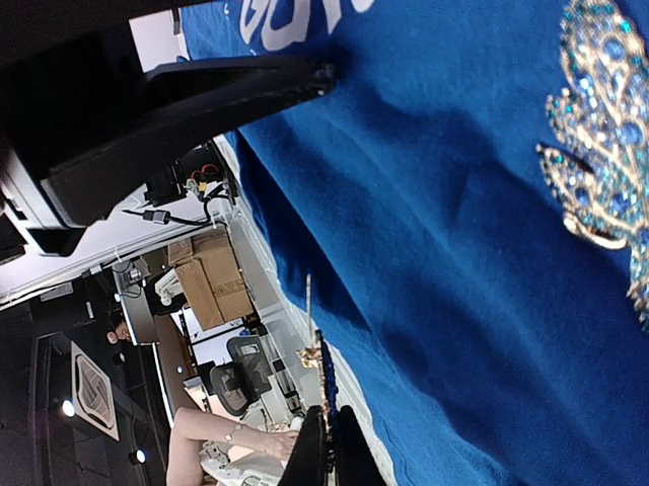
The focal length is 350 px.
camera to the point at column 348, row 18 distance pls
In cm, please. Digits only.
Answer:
6.8
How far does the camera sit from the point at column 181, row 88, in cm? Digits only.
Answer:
10.0
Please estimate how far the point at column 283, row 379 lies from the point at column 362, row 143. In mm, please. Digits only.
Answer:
796
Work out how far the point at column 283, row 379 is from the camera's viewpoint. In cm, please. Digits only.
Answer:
78.3
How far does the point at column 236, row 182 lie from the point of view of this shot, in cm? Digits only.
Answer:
47.7
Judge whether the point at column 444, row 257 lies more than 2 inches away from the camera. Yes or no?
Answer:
Yes.
